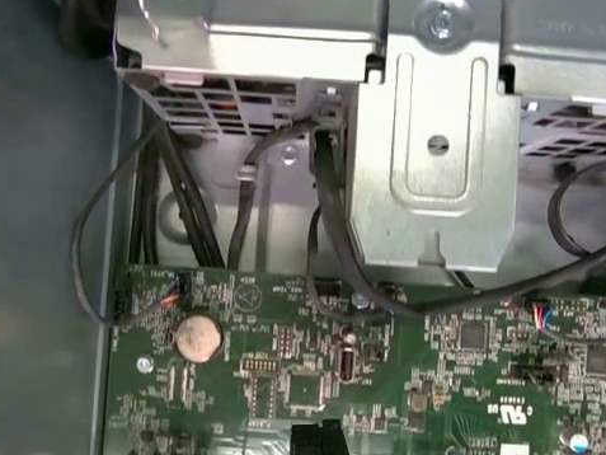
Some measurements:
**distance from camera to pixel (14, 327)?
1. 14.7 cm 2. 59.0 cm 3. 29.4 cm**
1. 14.7 cm

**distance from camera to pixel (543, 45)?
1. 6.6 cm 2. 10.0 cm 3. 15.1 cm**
3. 15.1 cm

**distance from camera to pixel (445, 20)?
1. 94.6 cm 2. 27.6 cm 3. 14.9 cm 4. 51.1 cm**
3. 14.9 cm

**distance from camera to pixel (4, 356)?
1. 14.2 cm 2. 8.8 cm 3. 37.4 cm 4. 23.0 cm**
1. 14.2 cm

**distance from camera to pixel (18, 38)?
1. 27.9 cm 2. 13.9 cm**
2. 13.9 cm

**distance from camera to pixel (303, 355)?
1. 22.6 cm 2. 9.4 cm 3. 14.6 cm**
1. 22.6 cm

